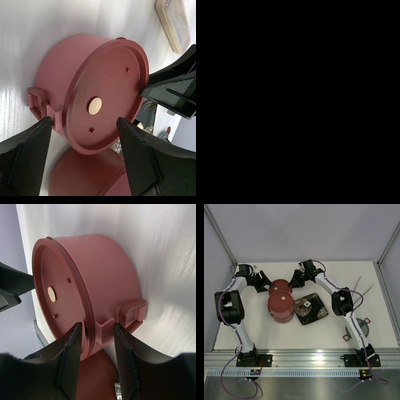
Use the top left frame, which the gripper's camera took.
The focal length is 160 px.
The axial distance from the jaws to the translucent oblong case @ (173, 20) is 254 mm.
Taken left-right from the claw, the translucent oblong case @ (173, 20) is located 179 mm to the right.
